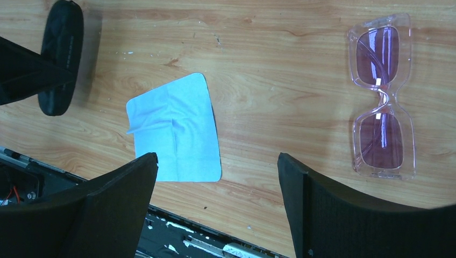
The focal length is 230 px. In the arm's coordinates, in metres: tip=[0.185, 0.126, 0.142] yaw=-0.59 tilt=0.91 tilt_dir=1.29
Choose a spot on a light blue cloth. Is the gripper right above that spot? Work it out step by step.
Light blue cloth: pixel (170, 114)
Spot straight below the gripper: (261, 143)
Offset right in the image ≈ -0.124 m
Offset up in the image ≈ 0.036 m
Image right, in the arm's axes = (cos(yaw), sin(yaw)) = (cos(-0.59), sin(-0.59)) = (0.831, -0.556)
Image up, in the arm's axes = (-sin(yaw), cos(yaw)) = (0.556, 0.831)
Move = offset right × image right + offset up × image up = -0.124 × (0.831, -0.556) + 0.036 × (0.556, 0.831) = (-0.083, 0.099) m
New position = tip + move = (0.185, 0.126) + (-0.083, 0.099) = (0.102, 0.225) m
Distance to move = √((-0.083)² + 0.099²) = 0.129 m
Lined up (within 0.02 m)? 0.129 ≥ 0.02, so no
